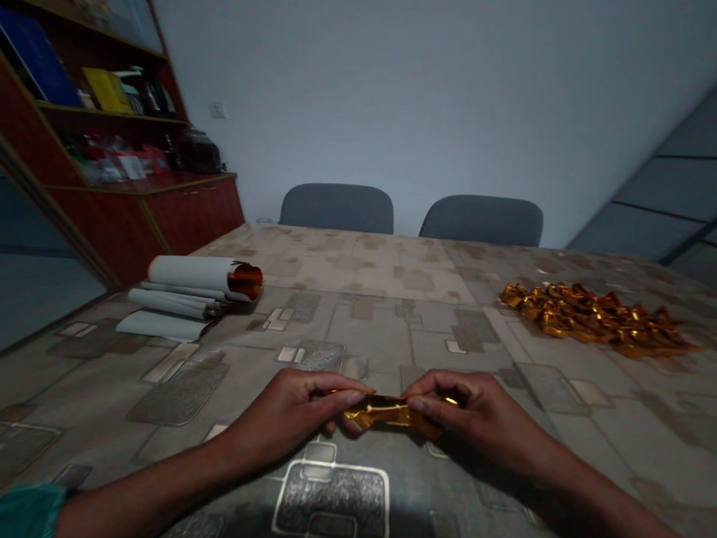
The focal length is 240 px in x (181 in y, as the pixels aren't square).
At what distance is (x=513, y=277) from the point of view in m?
0.580

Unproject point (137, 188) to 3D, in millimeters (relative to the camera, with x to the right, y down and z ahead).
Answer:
(-1134, -547, 1195)

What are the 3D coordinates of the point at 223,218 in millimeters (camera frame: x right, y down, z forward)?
(-883, -440, 1529)

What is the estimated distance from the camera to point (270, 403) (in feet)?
0.638

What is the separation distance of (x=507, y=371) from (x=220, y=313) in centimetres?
42.6

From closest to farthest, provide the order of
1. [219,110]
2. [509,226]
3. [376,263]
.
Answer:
[376,263] → [509,226] → [219,110]

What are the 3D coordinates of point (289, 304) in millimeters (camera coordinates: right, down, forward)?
(-124, 83, 422)

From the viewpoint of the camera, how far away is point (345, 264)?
57.4 centimetres

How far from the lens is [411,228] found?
148.0 cm

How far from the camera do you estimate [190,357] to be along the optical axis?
1.006 feet

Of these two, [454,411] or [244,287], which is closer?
[454,411]

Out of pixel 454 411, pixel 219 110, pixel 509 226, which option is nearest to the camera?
pixel 454 411

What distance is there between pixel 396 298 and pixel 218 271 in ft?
1.016

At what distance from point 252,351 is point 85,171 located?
142.4 centimetres

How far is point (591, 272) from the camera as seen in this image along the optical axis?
2.094 feet

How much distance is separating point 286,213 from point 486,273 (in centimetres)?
68.2

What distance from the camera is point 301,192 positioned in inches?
31.43

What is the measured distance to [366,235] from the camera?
767 millimetres

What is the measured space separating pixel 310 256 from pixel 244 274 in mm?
209

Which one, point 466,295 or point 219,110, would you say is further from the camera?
point 219,110

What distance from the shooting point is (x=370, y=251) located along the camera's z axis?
0.661m

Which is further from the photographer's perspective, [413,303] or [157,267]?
[413,303]

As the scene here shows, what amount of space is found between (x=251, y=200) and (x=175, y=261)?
5.063 ft
